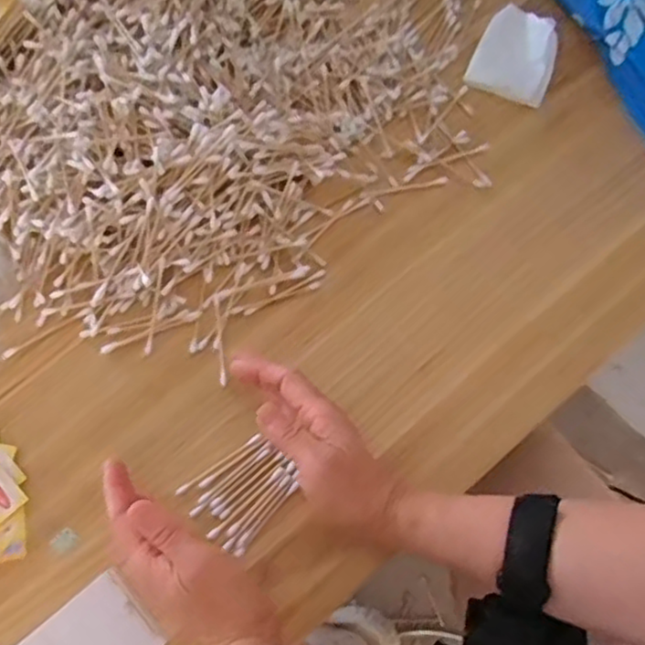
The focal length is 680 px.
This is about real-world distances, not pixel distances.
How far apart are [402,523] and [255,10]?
436 millimetres

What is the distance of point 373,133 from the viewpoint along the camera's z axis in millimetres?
567

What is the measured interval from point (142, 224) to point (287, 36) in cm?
20.8

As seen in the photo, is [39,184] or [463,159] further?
[463,159]

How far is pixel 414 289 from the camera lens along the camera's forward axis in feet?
1.774

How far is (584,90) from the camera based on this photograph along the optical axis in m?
0.585

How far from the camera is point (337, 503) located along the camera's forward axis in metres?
0.391

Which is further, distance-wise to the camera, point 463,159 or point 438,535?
point 463,159

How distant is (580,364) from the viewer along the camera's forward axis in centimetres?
51.8

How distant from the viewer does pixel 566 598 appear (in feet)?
1.164

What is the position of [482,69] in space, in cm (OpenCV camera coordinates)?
(12.4, -19.5, 58.9)

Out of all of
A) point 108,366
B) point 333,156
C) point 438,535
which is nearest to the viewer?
point 438,535

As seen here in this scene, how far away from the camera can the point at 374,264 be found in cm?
53.9

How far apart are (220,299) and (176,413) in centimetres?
9.0

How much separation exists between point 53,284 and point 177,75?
0.180 metres

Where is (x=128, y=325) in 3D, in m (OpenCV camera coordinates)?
(-0.145, 0.005, 0.498)

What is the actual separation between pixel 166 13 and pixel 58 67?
9.2cm

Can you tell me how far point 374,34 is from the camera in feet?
1.967

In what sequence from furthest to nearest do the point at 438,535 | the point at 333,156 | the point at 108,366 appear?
the point at 333,156 → the point at 108,366 → the point at 438,535

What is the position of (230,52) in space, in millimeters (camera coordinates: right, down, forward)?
(-76, -208, 573)

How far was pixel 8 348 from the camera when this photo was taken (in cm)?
48.0

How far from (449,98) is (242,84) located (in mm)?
165
